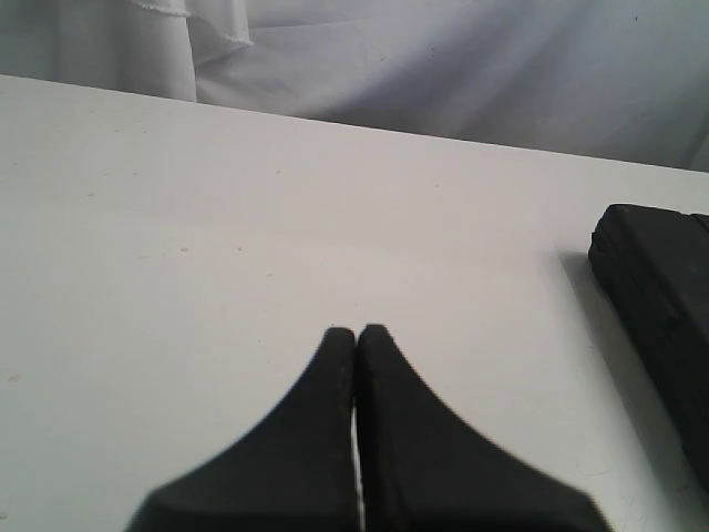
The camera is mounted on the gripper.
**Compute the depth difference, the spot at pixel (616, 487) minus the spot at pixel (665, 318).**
Around -47 millimeters.

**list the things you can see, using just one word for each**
gripper, table, box, fabric

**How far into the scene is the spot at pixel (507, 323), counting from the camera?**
Around 402 millimeters.

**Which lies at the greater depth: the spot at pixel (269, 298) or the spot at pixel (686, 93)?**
The spot at pixel (686, 93).

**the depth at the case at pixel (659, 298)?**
Around 360 millimeters.

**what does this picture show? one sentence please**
a dark gripper points out over a mostly bare white tabletop, with a black boxy object at the right edge and pale fabric hanging behind.

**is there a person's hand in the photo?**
no, there's no hand in view.

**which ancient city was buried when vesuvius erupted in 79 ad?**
pompeii (herculaneum was buried too)

